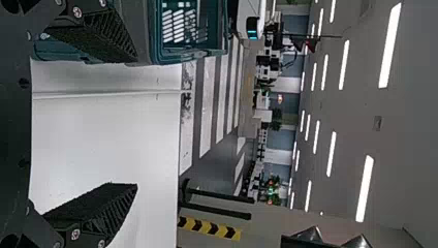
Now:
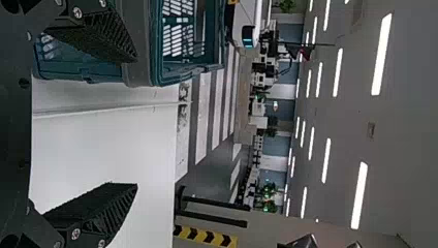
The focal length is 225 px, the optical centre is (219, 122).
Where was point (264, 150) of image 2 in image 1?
[269, 143]
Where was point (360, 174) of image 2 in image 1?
[365, 167]
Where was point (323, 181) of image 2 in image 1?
[328, 175]
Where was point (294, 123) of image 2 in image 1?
[299, 117]
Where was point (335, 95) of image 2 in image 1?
[341, 88]
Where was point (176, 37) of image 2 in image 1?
[177, 23]
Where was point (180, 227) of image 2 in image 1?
[184, 219]
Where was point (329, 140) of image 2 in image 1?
[334, 133]
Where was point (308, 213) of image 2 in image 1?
[312, 206]
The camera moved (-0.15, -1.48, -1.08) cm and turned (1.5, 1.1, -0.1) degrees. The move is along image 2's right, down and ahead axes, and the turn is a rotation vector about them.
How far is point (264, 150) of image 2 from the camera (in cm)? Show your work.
In image 1: (269, 143)
Lens distortion: small
With the camera's turn undone = (269, 143) rotated by (-1.5, -1.1, 0.1) degrees = (265, 149)
Shift in x = 265 - 264 = 1 px, too small to triangulate
Estimated depth ≈ 1269.4 cm
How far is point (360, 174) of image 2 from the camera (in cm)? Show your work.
In image 1: (365, 167)
Lens distortion: small
With the camera's turn undone = (365, 167) rotated by (-1.5, -1.1, 0.1) degrees = (360, 173)
Shift in y = 173 - 174 = -1 px, too small to triangulate
Estimated depth ≈ 388.3 cm
